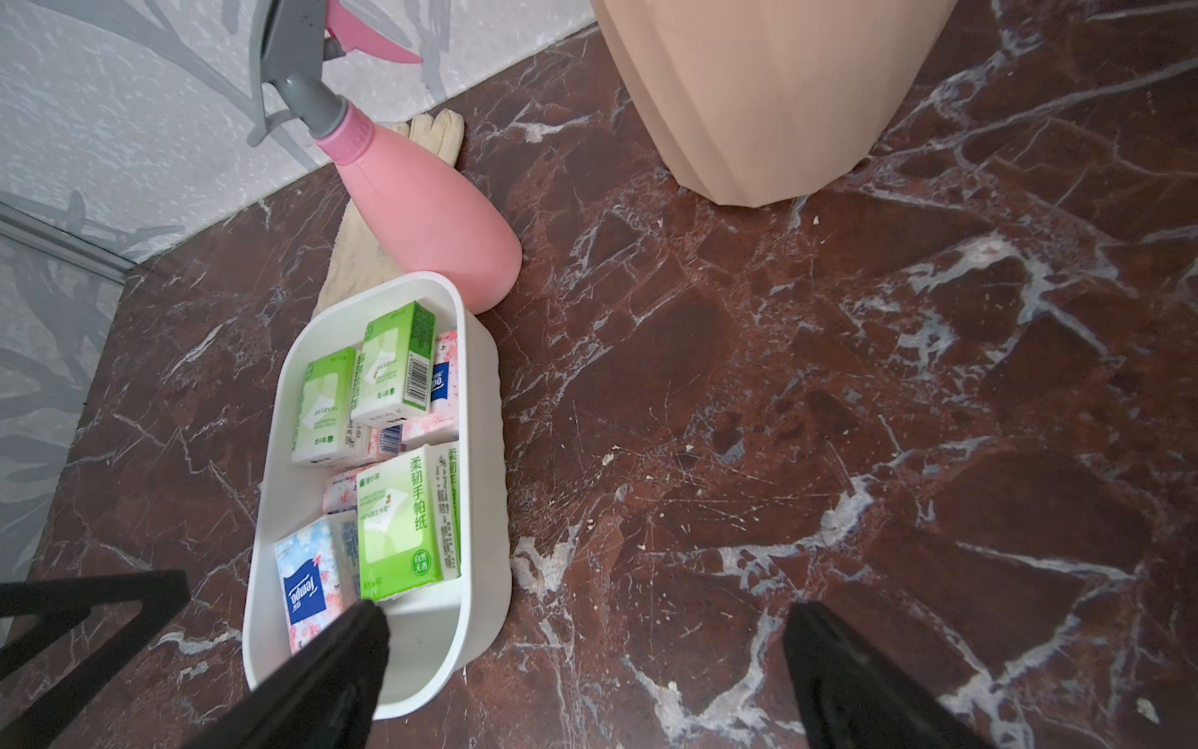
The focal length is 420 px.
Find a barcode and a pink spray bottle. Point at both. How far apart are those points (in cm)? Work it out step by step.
Barcode: at (418, 365), depth ≈ 29.0 cm
Pink spray bottle: at (438, 227), depth ≈ 28.3 cm
Offset across the image ≈ 8.8 cm
Depth offset = 29.0 - 28.3 = 0.7 cm
Straight-line distance = √(offset across the image² + depth offset²) = √(8.8² + 0.7²) = 8.8 cm
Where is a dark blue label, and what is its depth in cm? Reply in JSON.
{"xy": [301, 586], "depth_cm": 25.9}
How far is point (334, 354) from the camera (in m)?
0.311
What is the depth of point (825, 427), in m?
0.235
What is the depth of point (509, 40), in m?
0.440
